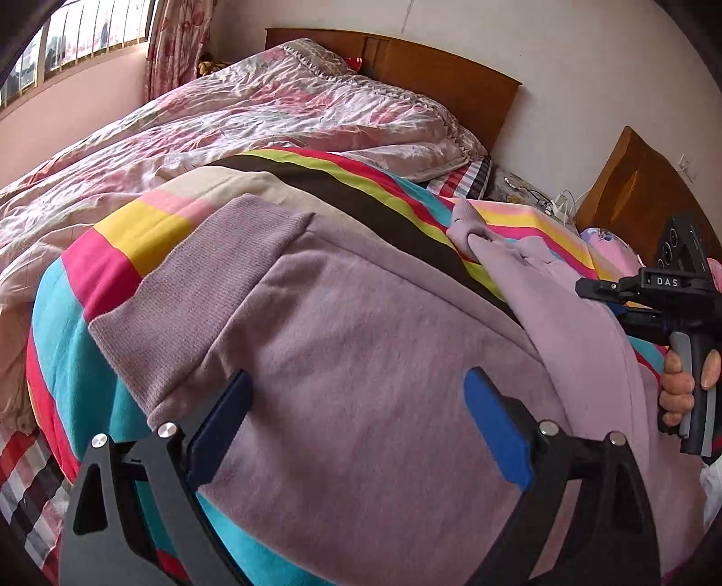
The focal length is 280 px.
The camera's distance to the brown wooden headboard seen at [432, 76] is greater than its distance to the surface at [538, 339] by 869 mm.
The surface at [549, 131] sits 990 mm from the camera.
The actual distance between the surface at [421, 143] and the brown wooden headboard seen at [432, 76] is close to 612 mm.
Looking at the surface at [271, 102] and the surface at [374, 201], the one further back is the surface at [271, 102].
